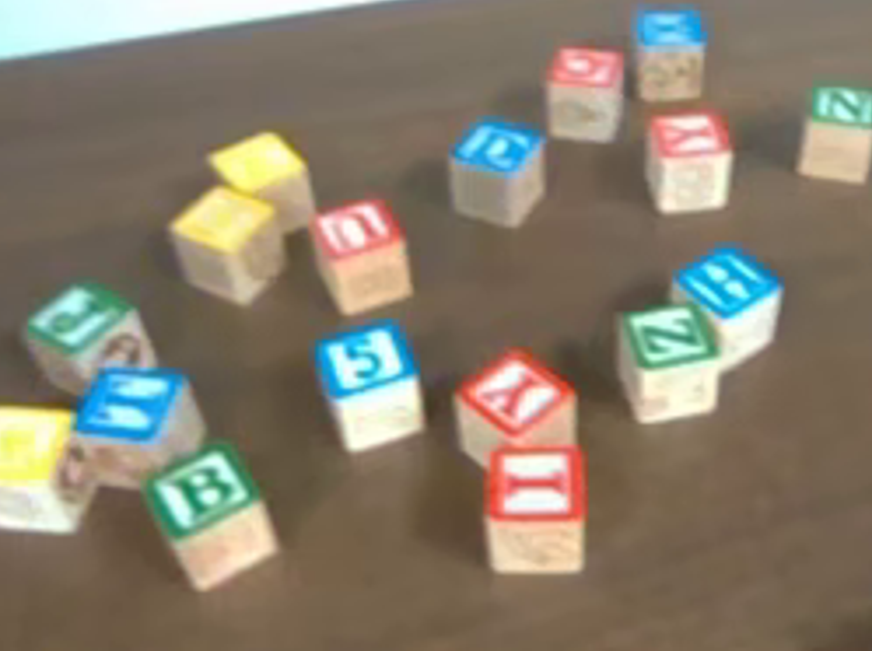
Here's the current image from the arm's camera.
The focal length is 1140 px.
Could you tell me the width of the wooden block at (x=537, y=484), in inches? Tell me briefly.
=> The true width of the wooden block at (x=537, y=484) is 1.2 inches.
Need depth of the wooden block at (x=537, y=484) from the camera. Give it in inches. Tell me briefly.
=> The distance between the lens and the wooden block at (x=537, y=484) is 14.6 inches.
